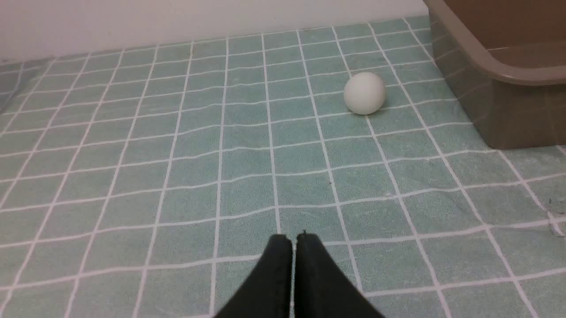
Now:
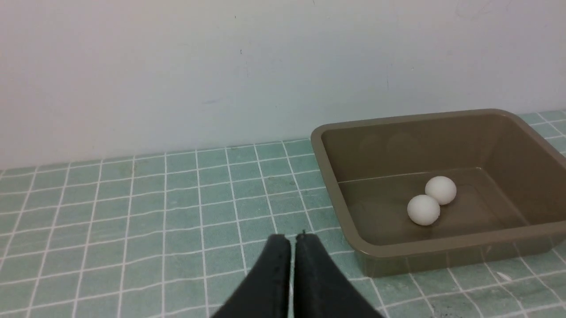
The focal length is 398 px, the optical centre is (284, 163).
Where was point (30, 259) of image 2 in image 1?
[74, 129]
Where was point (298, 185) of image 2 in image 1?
[389, 60]
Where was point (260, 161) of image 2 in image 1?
[339, 41]
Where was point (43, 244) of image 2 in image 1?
[89, 116]
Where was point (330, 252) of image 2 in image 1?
[438, 124]
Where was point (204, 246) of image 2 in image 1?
[270, 119]
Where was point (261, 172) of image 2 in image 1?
[341, 51]
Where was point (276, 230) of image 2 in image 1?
[361, 103]
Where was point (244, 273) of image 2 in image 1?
[321, 144]
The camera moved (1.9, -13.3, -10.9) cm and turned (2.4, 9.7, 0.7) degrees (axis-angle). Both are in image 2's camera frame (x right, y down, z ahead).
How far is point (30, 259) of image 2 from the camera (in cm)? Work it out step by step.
Same point in image 1: (74, 129)
Lens distortion: small
Without the rotation = (74, 129) rotated by (-2.4, -9.7, -0.7) degrees = (-21, 146)
Shift in y = 146 - 259 = -113 px
Pixels from centre = 146 - 163 = -17 px
Depth = (focal length * move down - pixels from centre * move ahead) / shift = (398 * (-13.3) - (-17) * (-10.9)) / (-113) = (-5293.4 - 185.3) / (-113) = -5478.7 / (-113) = 48.5 cm
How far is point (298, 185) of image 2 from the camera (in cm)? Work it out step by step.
Same point in image 1: (389, 60)
Lens distortion: small
Without the rotation = (389, 60) rotated by (-2.4, -9.7, -0.7) degrees = (318, 80)
Shift in y = 80 - 185 = -105 px
Pixels from centre = 80 - 163 = -83 px
Depth = (focal length * move down - pixels from centre * move ahead) / shift = (398 * (-13.3) - (-83) * (-10.9)) / (-105) = (-5293.4 - 904.7) / (-105) = -6198.1 / (-105) = 59.0 cm
